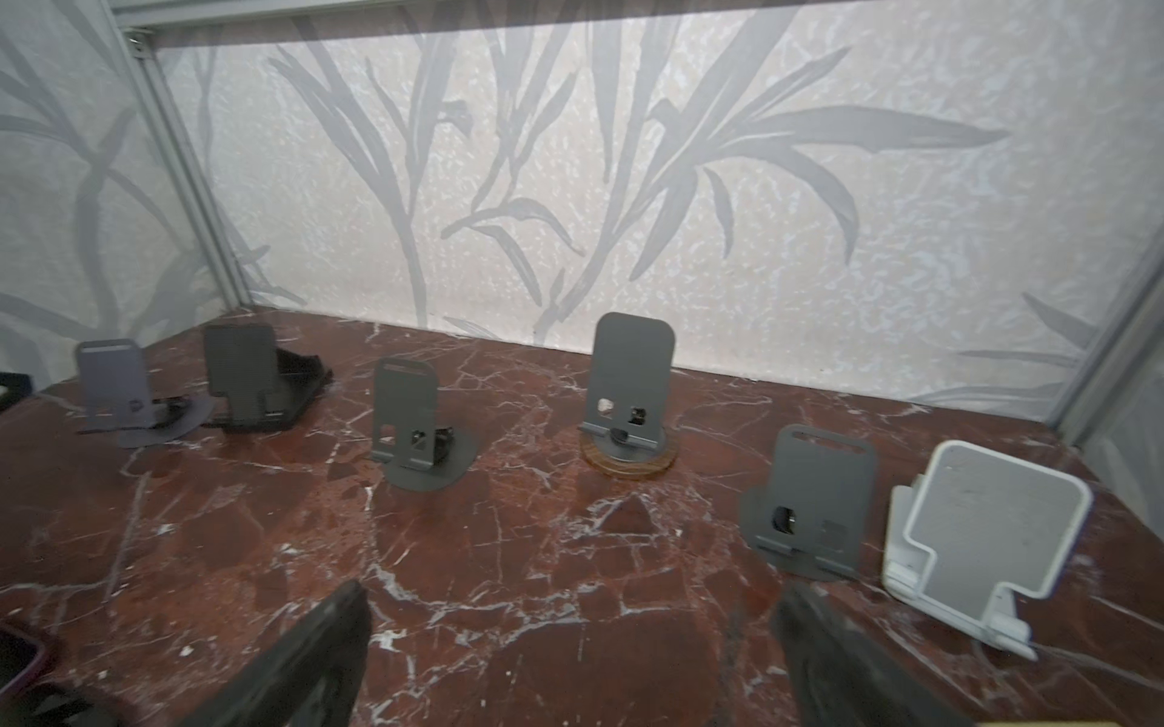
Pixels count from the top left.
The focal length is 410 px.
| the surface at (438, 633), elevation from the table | 0in. |
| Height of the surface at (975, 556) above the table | 2in. |
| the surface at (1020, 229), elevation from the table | 7in. |
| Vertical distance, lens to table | 10in. |
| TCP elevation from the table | 7in. |
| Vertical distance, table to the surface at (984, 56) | 12in. |
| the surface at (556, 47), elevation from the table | 13in. |
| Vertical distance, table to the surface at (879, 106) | 10in. |
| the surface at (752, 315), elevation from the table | 2in. |
